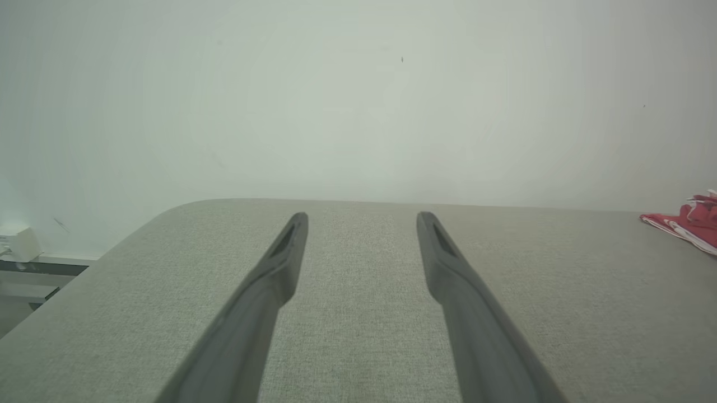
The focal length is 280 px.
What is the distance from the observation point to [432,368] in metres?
0.210

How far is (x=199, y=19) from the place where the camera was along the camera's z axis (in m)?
0.510

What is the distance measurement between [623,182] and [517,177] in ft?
0.917

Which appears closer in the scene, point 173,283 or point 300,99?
point 173,283

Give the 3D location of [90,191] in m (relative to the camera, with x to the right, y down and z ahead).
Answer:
(-0.658, -0.006, 0.641)

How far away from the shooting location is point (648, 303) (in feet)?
0.891

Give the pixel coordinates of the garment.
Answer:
(686,223)

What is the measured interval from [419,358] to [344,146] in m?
0.464

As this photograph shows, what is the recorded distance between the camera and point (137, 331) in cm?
23.2

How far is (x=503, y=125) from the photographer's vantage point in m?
0.596

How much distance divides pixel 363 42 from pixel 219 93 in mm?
312

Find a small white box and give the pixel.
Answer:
(17, 244)

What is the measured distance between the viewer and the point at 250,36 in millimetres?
522

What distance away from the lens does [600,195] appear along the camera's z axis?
66.6cm

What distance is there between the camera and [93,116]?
57.5 centimetres

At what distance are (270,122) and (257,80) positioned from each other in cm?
8.5

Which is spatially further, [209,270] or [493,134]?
[493,134]

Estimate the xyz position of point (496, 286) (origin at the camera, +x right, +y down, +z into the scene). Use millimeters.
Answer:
(144, 97, 285)

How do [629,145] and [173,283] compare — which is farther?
[629,145]
